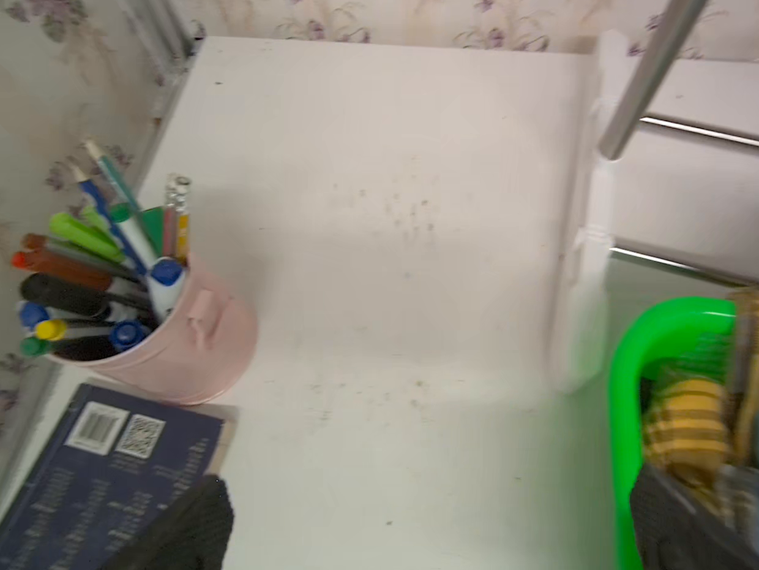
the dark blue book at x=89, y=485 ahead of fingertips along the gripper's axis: 129 mm
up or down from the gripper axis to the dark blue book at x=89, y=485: down
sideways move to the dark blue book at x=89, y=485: left: 241 mm
